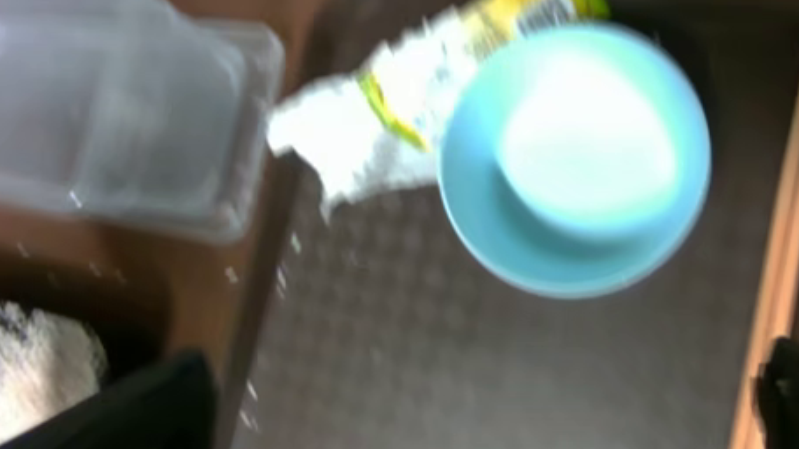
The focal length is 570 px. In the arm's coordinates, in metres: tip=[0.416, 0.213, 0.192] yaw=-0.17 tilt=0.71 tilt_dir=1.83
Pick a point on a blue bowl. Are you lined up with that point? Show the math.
Blue bowl: at (565, 265)
Where the gripper would land if lowered straight down: (611, 336)
Gap right in the picture ≈ -0.019 m
Gap up in the picture ≈ 0.033 m
Picture right, in the arm's axes = (cos(yaw), sin(yaw)) = (cos(-0.17), sin(-0.17)) = (0.986, -0.169)
Picture up, in the arm's axes = (-sin(yaw), cos(yaw)) = (0.169, 0.986)
Move = gap right × picture right + gap up × picture up = -0.019 × (0.986, -0.169) + 0.033 × (0.169, 0.986) = (-0.013, 0.036) m
New position = tip + move = (0.416, 0.213) + (-0.013, 0.036) = (0.403, 0.249) m
Length of the move = √((-0.013)² + 0.036²) = 0.038 m
Lined up (within 0.02 m)? 0.038 ≥ 0.02, so no
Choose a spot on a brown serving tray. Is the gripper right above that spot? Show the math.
Brown serving tray: at (444, 388)
Where the gripper would land if lowered straight down: (611, 336)
Gap right in the picture ≈ -0.087 m
Gap up in the picture ≈ -0.029 m
Picture right, in the arm's axes = (cos(yaw), sin(yaw)) = (cos(-0.17), sin(-0.17)) = (0.986, -0.169)
Picture up, in the arm's axes = (-sin(yaw), cos(yaw)) = (0.169, 0.986)
Move = gap right × picture right + gap up × picture up = -0.087 × (0.986, -0.169) + (-0.029) × (0.169, 0.986) = (-0.091, -0.014) m
New position = tip + move = (0.416, 0.213) + (-0.091, -0.014) = (0.325, 0.199) m
Length of the move = √((-0.091)² + (-0.014)²) = 0.092 m
Lined up (within 0.02 m)? 0.092 ≥ 0.02, so no
